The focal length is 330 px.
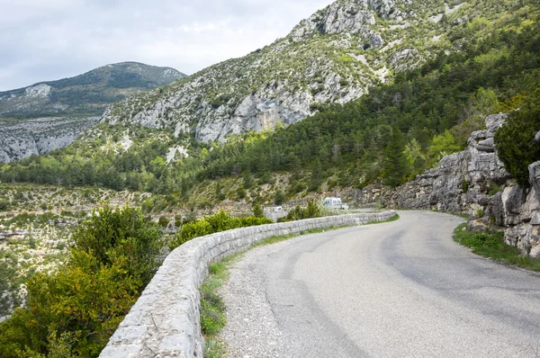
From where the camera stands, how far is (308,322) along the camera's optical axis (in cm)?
552

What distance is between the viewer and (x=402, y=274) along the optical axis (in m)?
8.81

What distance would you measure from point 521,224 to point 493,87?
61.3 meters

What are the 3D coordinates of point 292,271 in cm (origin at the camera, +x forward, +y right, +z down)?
(964, 64, 266)

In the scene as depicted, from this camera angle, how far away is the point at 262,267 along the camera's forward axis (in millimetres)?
10305

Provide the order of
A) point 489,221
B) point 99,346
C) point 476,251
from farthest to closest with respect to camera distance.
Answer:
1. point 489,221
2. point 476,251
3. point 99,346

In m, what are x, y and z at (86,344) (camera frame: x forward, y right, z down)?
(6.11, -3.35, 3.03)

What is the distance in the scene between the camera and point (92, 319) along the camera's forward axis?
6414 mm

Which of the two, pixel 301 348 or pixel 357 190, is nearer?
pixel 301 348

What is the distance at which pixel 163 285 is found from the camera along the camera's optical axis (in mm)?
5074

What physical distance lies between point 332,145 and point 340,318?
69697 mm

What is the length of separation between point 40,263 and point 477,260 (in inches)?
2085

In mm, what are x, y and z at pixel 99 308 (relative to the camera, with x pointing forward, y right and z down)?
(6551, -3339, 2528)

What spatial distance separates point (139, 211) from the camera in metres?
10.9

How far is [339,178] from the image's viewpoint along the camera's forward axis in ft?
197

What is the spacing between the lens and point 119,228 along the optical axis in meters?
10.1

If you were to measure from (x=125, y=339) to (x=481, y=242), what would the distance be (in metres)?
13.6

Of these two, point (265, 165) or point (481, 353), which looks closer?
point (481, 353)

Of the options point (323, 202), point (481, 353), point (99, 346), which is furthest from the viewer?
point (323, 202)

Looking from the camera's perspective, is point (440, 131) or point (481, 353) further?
point (440, 131)

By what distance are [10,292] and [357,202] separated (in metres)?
48.1

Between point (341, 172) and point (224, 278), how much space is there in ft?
183

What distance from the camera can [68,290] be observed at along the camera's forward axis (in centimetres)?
698
